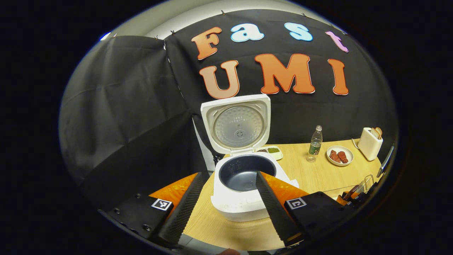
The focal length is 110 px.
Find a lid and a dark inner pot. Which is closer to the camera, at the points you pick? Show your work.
Lid: at (236, 116), depth ≈ 38.0 cm
Dark inner pot: at (238, 170), depth ≈ 48.4 cm
Compare the depths: 38.0 < 48.4
Closer to the camera: lid
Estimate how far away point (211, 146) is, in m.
1.160
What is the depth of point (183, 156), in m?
0.908
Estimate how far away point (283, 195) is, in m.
0.078
